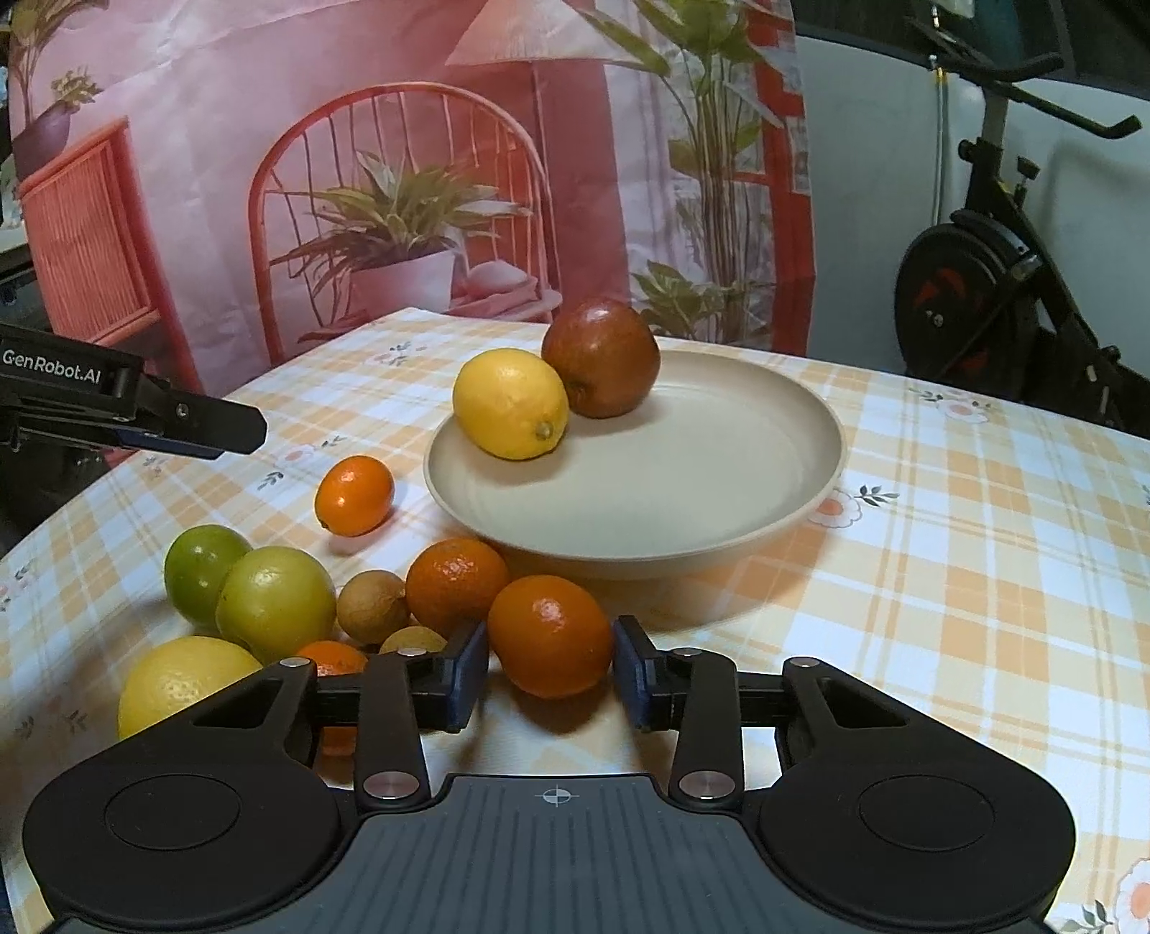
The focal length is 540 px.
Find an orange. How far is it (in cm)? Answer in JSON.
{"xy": [550, 636], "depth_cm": 12.5}
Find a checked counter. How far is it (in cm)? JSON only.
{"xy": [971, 611], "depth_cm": 15.0}
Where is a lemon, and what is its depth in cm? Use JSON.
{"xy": [512, 403], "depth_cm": 24.4}
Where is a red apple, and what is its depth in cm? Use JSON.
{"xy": [602, 358], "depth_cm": 26.7}
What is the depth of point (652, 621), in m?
0.181
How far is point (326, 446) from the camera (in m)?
0.337
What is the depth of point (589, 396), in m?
0.278
